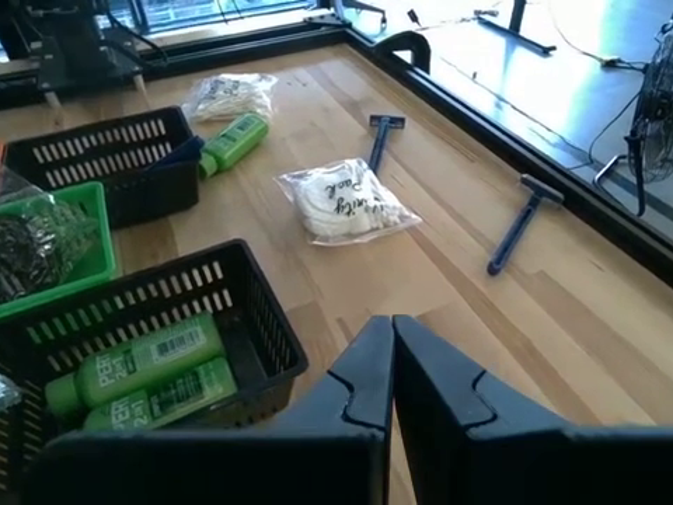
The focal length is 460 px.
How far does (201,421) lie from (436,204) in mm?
269

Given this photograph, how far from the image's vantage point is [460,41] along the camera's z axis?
3.043m

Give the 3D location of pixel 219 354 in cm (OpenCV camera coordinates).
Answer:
(-7.0, 6.1, 27.4)

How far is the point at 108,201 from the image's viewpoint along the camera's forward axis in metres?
0.370

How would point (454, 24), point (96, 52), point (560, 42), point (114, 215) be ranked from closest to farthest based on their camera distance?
point (114, 215), point (96, 52), point (560, 42), point (454, 24)

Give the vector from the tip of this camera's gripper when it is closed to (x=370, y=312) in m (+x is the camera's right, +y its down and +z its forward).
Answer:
(0.010, 0.024, 0.211)

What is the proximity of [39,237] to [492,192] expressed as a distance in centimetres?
37.0

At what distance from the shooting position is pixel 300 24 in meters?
0.726

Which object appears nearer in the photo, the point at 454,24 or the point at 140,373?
the point at 140,373

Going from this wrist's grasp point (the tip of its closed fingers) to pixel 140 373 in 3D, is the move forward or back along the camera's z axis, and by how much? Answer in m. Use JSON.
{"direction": "forward", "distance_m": 0.153}

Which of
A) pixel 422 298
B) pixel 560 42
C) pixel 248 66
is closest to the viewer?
pixel 422 298

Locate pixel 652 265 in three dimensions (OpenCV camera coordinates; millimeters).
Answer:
(237, 10, 327)

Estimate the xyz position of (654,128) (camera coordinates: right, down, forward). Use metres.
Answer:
(1.099, -0.430, 1.507)

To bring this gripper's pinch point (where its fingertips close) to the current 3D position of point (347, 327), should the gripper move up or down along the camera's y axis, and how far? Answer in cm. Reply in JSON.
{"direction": "down", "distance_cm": 3.3}

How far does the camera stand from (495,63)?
2.747 metres

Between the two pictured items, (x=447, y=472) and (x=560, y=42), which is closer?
(x=447, y=472)

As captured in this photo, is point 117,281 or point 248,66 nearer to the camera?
point 117,281

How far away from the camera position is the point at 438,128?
50.2 cm

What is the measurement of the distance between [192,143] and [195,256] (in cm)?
13.7

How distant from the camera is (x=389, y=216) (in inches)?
14.71

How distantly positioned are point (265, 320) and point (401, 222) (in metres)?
0.157

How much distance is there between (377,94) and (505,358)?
1.295 ft

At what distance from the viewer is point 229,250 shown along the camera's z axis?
11.61 inches

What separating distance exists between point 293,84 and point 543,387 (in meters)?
0.487

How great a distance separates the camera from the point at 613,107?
2.269 meters

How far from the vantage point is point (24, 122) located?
556 mm

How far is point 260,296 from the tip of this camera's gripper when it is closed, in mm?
183
